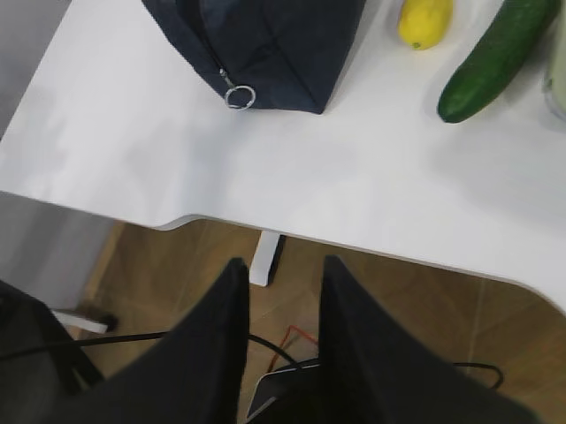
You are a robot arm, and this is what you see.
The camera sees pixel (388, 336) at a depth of 7.9 centimeters.
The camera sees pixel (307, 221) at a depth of 40.4 centimeters.
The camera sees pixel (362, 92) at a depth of 42.7 centimeters.
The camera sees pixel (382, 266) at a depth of 112.8 centimeters.
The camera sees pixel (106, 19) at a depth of 68.4 centimeters.
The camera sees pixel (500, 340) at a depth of 95.1 centimeters.
